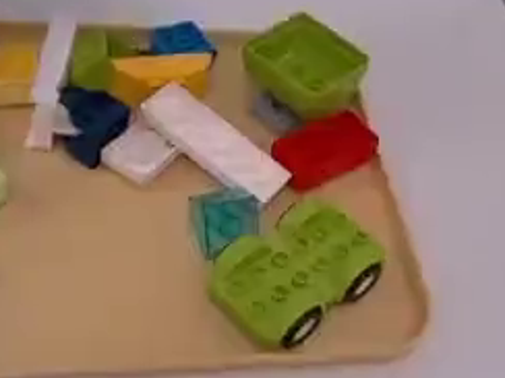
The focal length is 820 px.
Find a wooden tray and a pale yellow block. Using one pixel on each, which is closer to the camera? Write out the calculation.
Wooden tray: at (79, 281), depth ≈ 43.6 cm
Pale yellow block: at (137, 75), depth ≈ 50.6 cm
Depths: 43.6 < 50.6
Closer: wooden tray
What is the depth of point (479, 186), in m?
0.55
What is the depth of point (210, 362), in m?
0.41
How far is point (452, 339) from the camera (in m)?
0.46
